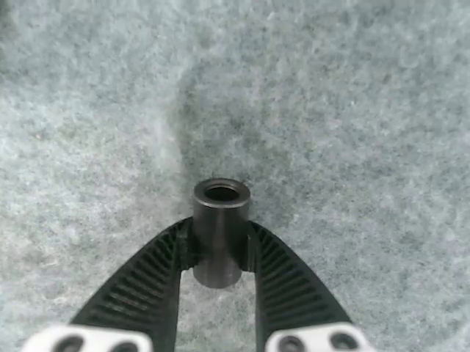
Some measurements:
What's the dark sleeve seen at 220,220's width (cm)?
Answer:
1.8 cm
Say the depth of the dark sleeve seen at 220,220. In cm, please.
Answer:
10.6 cm
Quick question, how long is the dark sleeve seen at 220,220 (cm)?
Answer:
4.0 cm
